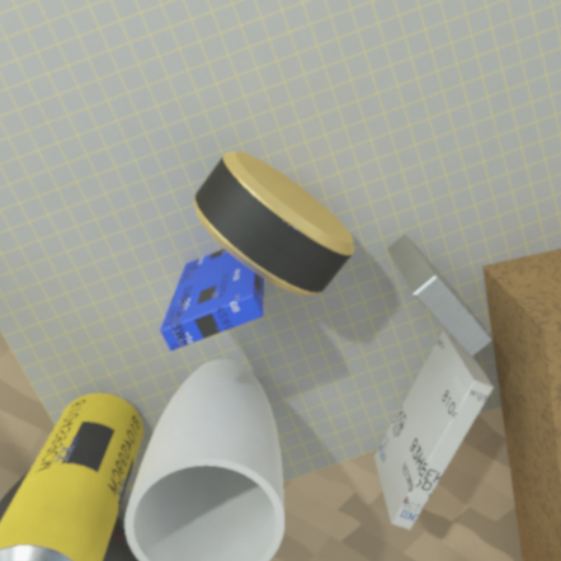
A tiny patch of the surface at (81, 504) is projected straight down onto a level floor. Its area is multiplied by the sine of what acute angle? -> 0°.
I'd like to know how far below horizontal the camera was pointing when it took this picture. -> 69°.
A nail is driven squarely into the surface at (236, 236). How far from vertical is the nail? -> 24°.
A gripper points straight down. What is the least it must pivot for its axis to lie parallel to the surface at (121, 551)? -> 19°.
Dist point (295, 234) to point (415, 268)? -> 80 mm.
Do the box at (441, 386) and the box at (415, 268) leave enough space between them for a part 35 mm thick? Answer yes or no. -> No.
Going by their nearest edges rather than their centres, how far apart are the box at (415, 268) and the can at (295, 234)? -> 31 mm.
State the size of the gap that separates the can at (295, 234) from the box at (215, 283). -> 5 mm.
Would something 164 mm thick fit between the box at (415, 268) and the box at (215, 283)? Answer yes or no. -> No.
